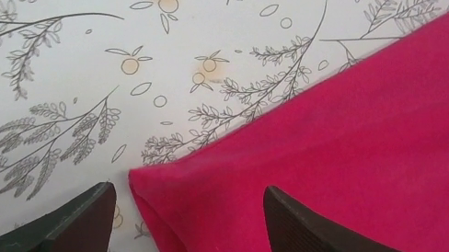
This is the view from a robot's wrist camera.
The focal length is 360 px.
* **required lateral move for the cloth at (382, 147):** Right.
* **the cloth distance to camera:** 19.9 cm.
